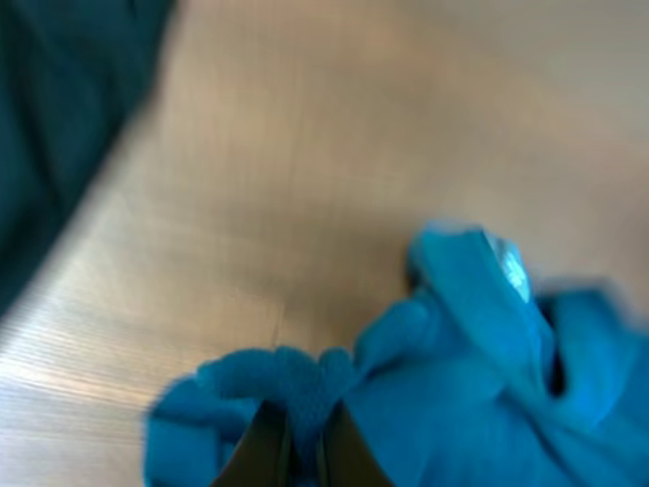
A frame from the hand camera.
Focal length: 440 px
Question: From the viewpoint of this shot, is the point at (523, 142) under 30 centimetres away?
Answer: no

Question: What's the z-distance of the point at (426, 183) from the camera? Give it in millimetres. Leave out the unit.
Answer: 428

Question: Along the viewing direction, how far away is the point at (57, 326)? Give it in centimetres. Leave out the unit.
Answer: 28.6

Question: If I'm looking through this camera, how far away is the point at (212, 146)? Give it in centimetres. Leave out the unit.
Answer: 34.8

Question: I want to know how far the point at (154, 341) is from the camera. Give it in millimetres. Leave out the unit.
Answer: 310

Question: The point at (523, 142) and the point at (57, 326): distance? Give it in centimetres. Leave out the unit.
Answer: 47.7

